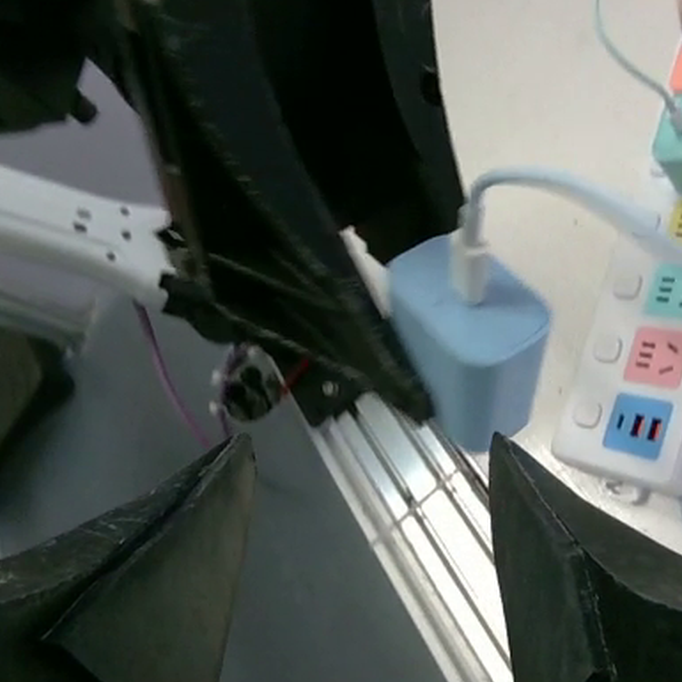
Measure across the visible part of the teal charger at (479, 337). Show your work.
Real size: about 5.8 cm
Opposite edges: (434, 238), (521, 427)
Size in the image = sqrt((521 - 434)^2 + (427 - 238)^2) = 208 px
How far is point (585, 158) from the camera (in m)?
0.51
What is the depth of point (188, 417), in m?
0.67
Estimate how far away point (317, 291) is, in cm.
18.9
